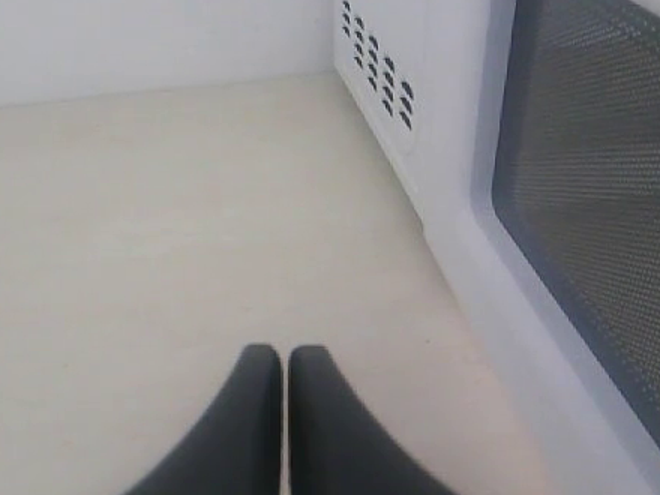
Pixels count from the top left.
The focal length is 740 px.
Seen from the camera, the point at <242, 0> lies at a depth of 0.609 m.
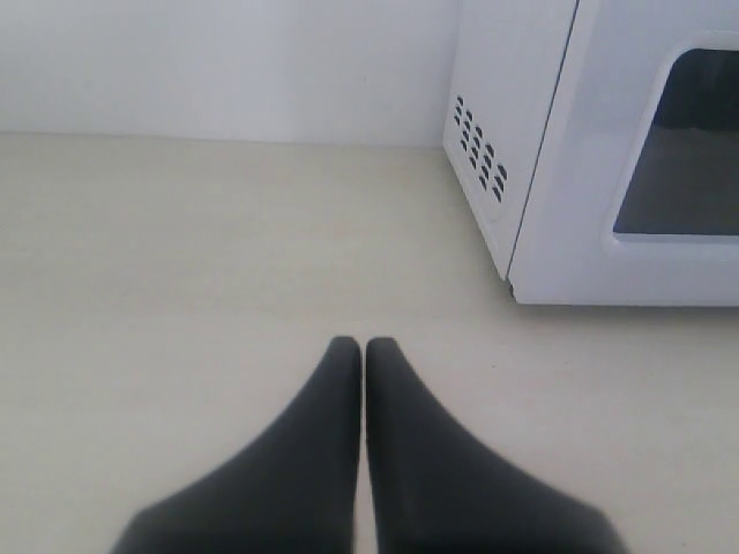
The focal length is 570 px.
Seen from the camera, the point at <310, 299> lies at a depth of 0.431 m.
